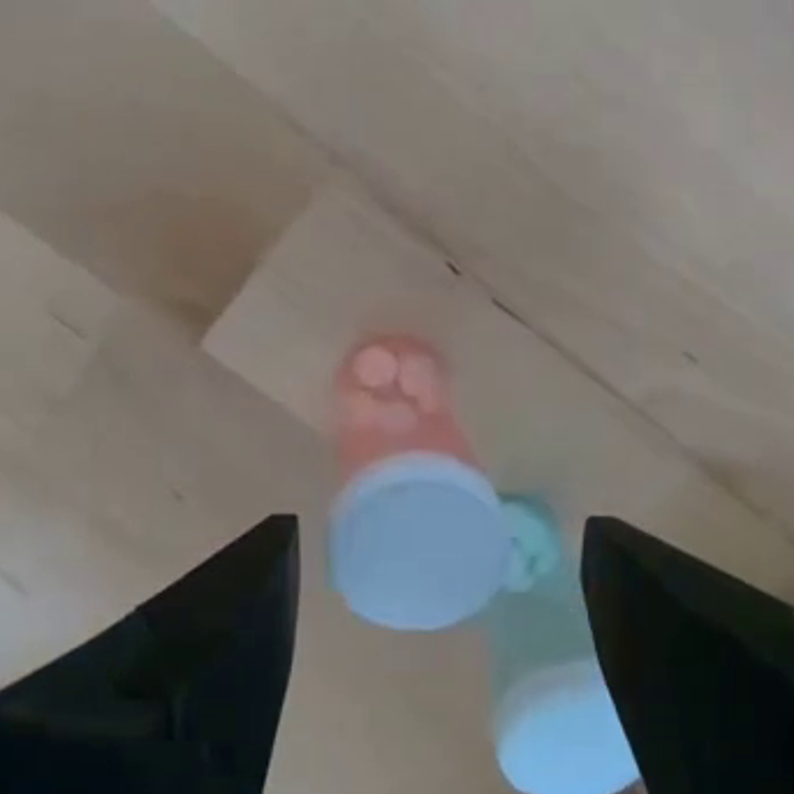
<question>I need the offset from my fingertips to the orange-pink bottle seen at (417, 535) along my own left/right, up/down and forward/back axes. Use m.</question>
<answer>Move the gripper 0.006 m left, 0.002 m up and 0.003 m back.</answer>
